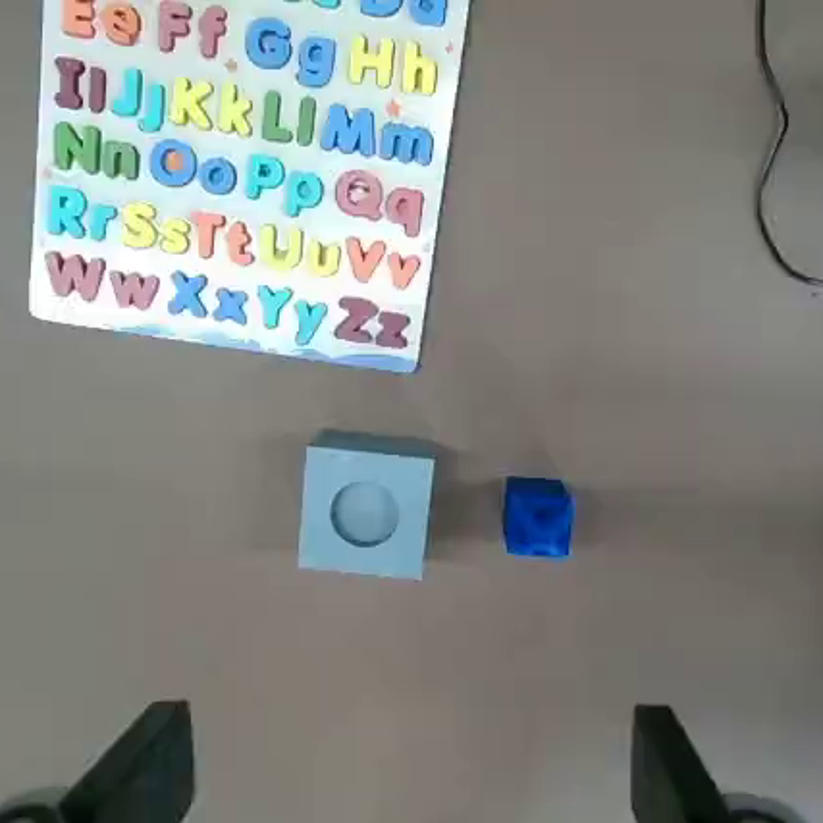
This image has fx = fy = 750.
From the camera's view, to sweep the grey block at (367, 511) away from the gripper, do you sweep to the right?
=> No.
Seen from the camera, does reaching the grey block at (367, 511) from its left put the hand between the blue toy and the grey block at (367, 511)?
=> No.
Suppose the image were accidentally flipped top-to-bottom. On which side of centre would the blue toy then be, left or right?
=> Right.
